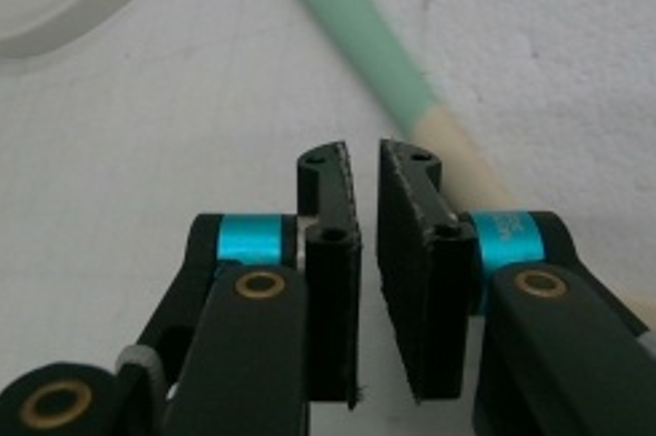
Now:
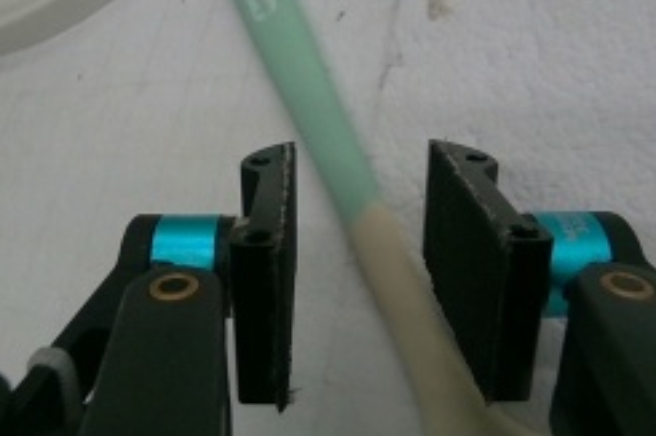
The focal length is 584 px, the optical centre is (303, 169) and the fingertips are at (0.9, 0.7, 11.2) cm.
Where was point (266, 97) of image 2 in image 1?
[313, 38]
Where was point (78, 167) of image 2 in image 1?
[134, 136]
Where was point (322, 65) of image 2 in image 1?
out of view
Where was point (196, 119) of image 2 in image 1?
[246, 70]
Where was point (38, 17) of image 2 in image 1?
[82, 7]
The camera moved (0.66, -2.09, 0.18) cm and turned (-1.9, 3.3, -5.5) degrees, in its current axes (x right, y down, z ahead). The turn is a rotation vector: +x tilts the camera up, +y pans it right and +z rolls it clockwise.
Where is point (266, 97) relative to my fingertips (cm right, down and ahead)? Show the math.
In image 1: (313, 38)
Lens distortion: small
Corrected for the turn = (313, 38) rotated by (1.9, -3.3, 5.5) degrees = (293, 17)
Parallax in y = 17 − 97 = -80 px
Pixels from centre = 17 − 169 = -152 px
Depth = (focal length × move down − pixels from centre × move ahead) / parallax = (584 × (-2.09) − (-152) × 0.18) / (-80) = (-1220.56 − (-27.36)) / (-80) = -1193.2 / (-80) = 14.9 cm
Right of the camera = (x − centre x) × depth / focal length = (266 − 303) × 14.9 / 584 = -0.9 cm
Down from the camera = (y − centre y) × depth / focal length = (97 − 169) × 14.9 / 584 = -1.8 cm
From the fingertips = (right, down, depth) − fingertips = (-0.9, -1.8, 14.9) − (0.9, 0.7, 11.2) = (-1.8, -2.5, 3.7) cm
Would the fingertips close on that exact spot? no
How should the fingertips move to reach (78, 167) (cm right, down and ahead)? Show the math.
In image 1: (134, 136)
Lens distortion: small
Corrected for the turn = (134, 136) rotated by (1.9, -3.3, 5.5) degrees = (101, 98)
Parallax in y = 98 − 167 = -69 px
Pixels from centre = 98 − 169 = -71 px
Depth = (focal length × move down − pixels from centre × move ahead) / parallax = (584 × (-2.09) − (-71) × 0.18) / (-69) = (-1220.56 − (-12.78)) / (-69) = -1207.78 / (-69) = 17.5 cm
Right of the camera = (x − centre x) × depth / focal length = (78 − 303) × 17.5 / 584 = -6.7 cm
Down from the camera = (y − centre y) × depth / focal length = (167 − 169) × 17.5 / 584 = -0.1 cm
From the fingertips = (right, down, depth) − fingertips = (-6.7, -0.1, 17.5) − (0.9, 0.7, 11.2) = (-7.6, -0.8, 6.3) cm
Would the fingertips close on that exact spot? no
